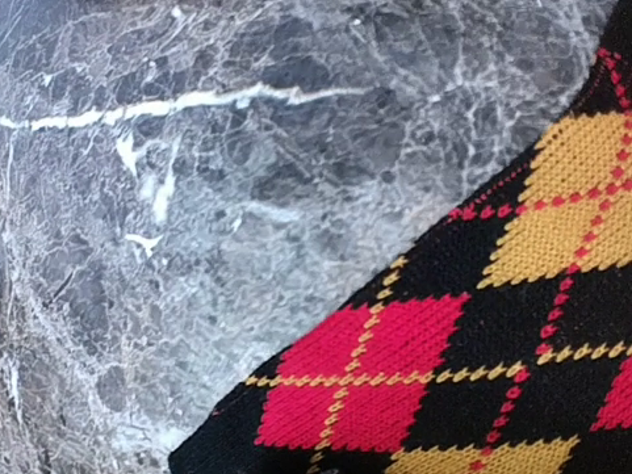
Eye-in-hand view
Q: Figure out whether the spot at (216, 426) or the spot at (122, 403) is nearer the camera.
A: The spot at (216, 426).
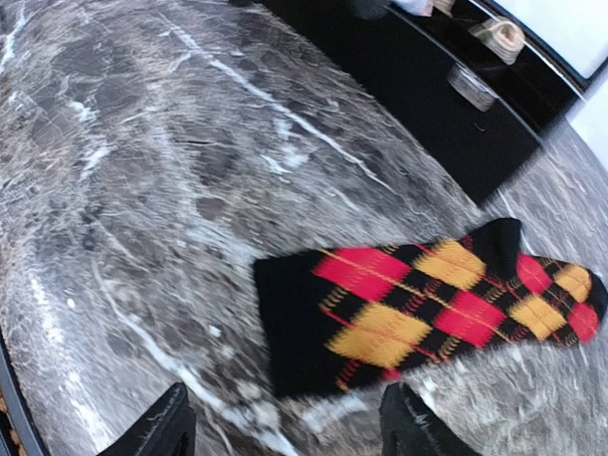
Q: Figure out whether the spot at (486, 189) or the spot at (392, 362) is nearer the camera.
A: The spot at (392, 362).
